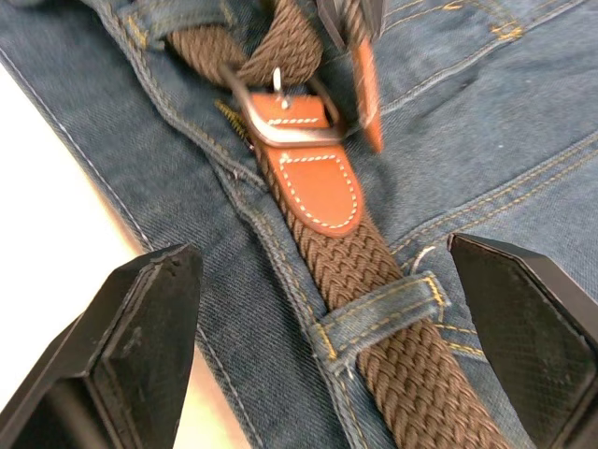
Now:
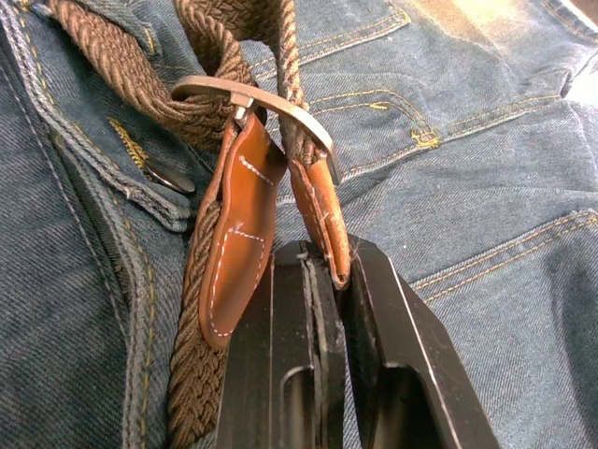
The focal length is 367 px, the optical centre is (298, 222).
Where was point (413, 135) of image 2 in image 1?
[493, 29]
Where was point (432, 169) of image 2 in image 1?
[520, 64]
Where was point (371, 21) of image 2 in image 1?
out of view
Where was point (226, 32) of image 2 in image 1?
out of view
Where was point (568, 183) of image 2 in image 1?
out of view
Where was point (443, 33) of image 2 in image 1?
out of view
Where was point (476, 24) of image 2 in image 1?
out of view
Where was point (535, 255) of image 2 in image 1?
out of view
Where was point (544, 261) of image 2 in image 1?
out of view
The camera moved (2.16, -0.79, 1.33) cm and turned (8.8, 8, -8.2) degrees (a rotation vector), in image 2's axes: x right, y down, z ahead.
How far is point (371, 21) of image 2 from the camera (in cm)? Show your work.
Same point in image 1: out of view, so can't triangulate
Depth by eye ≈ 23.4 cm
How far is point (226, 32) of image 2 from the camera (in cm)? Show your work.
Same point in image 1: out of view, so can't triangulate
Depth by eye ≈ 10.7 cm
